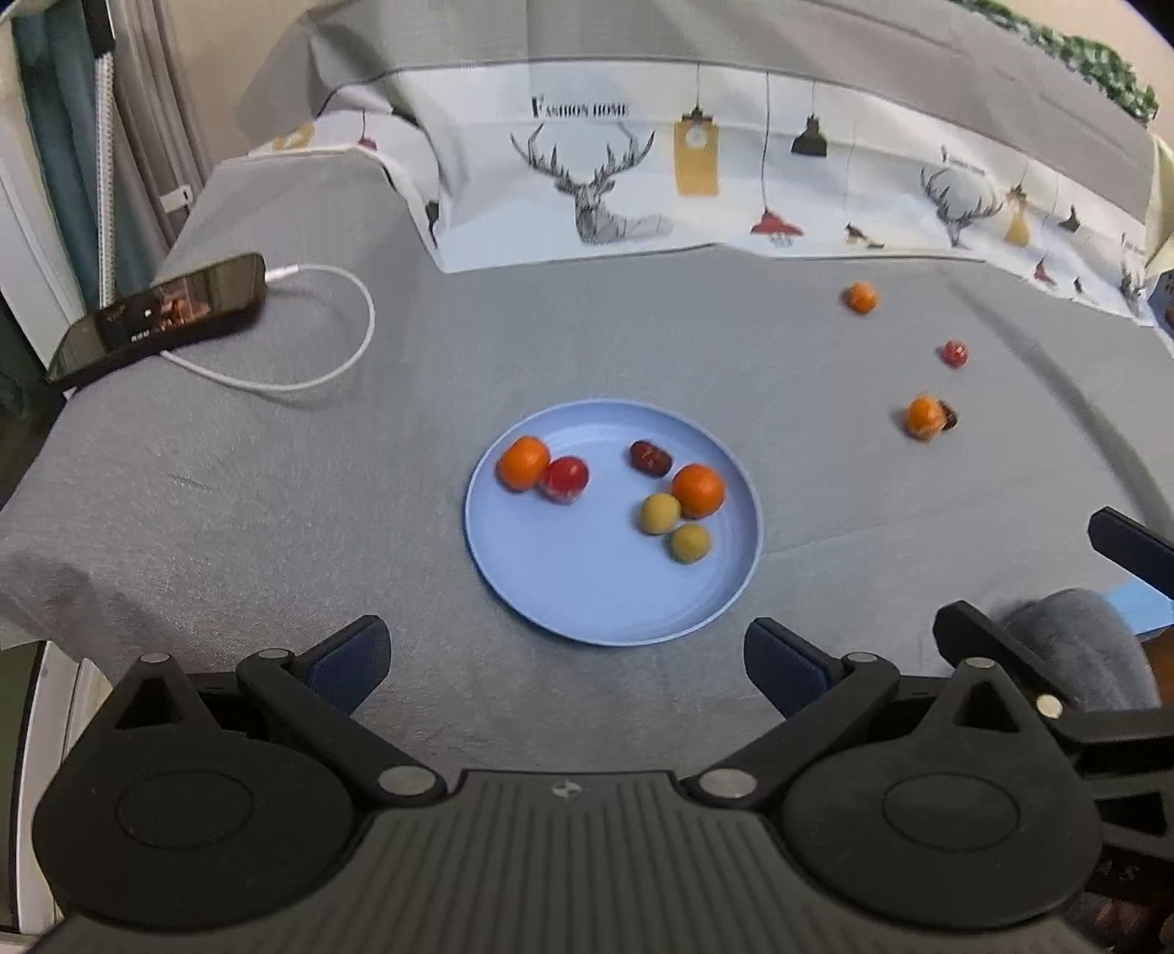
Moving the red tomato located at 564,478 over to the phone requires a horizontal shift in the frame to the left.
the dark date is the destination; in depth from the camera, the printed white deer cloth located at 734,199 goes closer
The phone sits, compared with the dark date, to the left in the photo.
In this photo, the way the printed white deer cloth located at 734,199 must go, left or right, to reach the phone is left.
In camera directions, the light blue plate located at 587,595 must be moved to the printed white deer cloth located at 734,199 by 0.21 meters right, 0.46 meters up and 0.31 meters forward.
